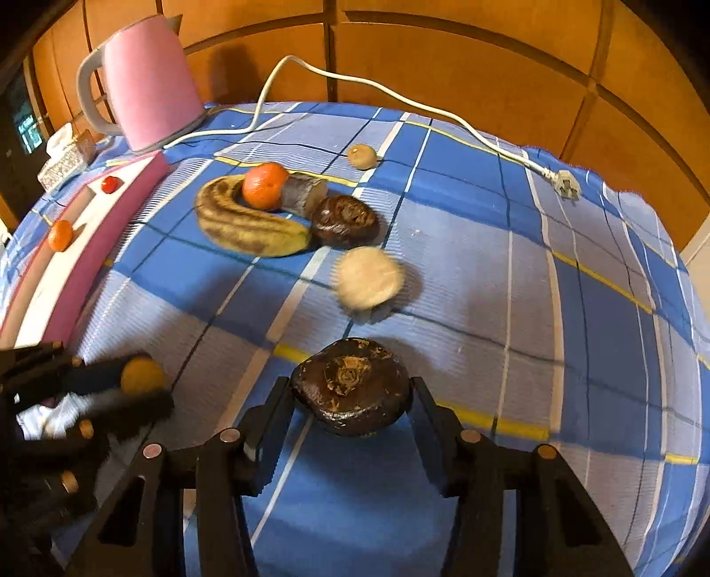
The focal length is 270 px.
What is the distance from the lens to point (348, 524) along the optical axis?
0.10m

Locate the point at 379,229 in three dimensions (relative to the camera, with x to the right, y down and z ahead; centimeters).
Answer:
(2.0, -5.3, 17.4)

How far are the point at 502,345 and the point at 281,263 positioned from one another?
0.15 m

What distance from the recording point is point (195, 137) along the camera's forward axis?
28.3 cm

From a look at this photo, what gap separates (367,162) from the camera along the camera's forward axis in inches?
8.67

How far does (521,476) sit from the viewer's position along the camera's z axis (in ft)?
0.20

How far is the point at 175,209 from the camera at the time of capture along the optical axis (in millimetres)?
201

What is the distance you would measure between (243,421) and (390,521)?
8.2cm

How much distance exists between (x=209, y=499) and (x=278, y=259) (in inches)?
5.93

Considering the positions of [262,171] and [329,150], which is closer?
[262,171]

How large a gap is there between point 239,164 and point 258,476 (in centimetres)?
27.7

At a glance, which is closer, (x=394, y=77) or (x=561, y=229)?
(x=561, y=229)

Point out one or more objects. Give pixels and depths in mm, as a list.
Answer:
- orange (265, 184): 175 mm
- spotted banana (240, 222): 158 mm
- dark brown flat fruit (353, 385): 104 mm

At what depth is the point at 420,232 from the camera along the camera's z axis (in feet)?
0.62

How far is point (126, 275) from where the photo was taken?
162 millimetres

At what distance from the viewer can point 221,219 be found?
0.524ft

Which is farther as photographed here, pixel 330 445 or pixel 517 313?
pixel 517 313

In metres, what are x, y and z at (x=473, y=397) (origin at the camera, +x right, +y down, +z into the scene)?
(0.066, 0.046, 0.129)
